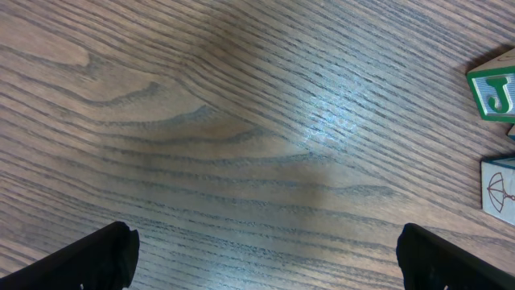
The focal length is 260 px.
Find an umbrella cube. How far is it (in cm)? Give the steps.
Position in the image: (499, 187)
Endpoints: (497, 159), (497, 217)
Size in the image = 217 - 159 = 58 px
Physical size ≈ 3.3 cm
Distance from the camera = focal length * physical size / size in the image = 260 * 3.3 / 58 = 14.8 cm
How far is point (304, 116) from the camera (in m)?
0.146
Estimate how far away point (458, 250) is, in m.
0.071
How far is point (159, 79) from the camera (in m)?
0.142
